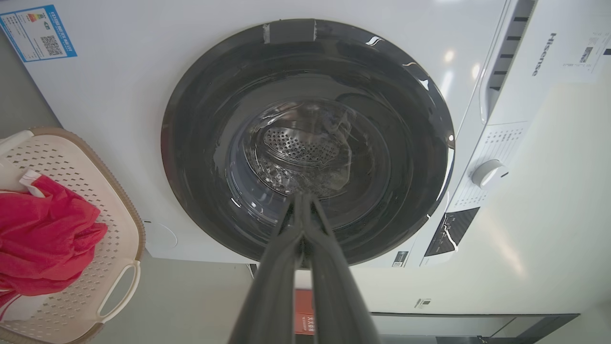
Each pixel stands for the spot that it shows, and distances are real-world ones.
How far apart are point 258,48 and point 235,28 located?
4.9 centimetres

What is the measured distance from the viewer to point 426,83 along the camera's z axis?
29.7 cm

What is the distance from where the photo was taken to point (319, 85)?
330mm

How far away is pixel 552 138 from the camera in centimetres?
44.5

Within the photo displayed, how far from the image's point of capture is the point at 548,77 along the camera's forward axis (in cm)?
31.2

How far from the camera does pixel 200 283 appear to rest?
0.929 metres

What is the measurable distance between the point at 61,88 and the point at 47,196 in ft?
0.605

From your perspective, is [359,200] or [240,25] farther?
[359,200]

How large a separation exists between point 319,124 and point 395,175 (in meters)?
0.164

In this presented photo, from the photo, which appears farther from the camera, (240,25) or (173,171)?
(173,171)

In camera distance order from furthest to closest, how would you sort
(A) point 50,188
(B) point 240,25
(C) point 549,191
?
(C) point 549,191 > (A) point 50,188 > (B) point 240,25

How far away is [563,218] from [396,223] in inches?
22.08

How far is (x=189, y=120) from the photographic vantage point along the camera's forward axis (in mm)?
365

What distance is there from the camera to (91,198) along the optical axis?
16.41 inches

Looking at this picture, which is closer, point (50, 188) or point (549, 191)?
point (50, 188)

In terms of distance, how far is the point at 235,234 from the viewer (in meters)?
0.513

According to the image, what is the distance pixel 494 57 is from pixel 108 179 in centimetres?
63.1

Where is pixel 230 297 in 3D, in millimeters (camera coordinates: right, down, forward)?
(-350, 643, 1110)

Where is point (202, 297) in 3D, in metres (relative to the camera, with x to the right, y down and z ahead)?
(-0.412, 0.549, 0.943)

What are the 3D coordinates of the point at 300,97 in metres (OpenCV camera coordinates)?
(-0.004, -0.100, 0.352)

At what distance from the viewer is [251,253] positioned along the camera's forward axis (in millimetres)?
527

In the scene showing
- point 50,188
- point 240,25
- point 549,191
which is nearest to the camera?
point 240,25

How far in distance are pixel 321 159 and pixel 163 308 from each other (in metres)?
0.735
